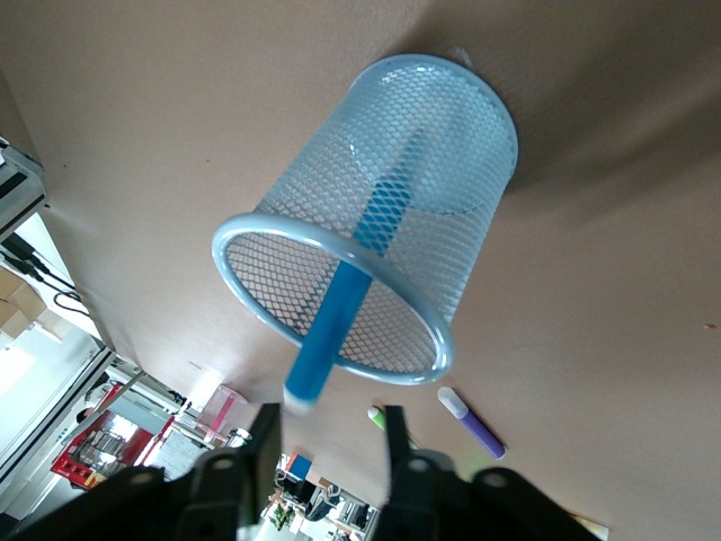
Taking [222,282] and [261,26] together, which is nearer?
[261,26]

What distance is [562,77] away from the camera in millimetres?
148

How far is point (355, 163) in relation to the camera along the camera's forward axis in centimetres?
12.9

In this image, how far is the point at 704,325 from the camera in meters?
0.206

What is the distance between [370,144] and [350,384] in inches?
17.64

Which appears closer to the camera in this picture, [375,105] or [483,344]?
[375,105]

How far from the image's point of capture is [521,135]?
17.2 cm

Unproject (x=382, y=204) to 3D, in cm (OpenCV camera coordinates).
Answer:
(0.5, -1.9, 12.2)

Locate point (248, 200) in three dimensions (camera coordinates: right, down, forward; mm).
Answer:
(-80, -50, 304)

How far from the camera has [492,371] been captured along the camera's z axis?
1.120ft

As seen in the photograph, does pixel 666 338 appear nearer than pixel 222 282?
Yes

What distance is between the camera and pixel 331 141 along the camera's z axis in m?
0.138

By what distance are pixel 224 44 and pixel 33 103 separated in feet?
0.767

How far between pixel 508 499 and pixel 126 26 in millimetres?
268

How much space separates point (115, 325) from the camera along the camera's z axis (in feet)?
3.421

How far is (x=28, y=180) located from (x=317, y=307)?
1.471 ft

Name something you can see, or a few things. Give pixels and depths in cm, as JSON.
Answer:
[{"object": "cup", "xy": [451, 169], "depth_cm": 13.8}]

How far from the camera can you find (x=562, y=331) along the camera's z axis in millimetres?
260
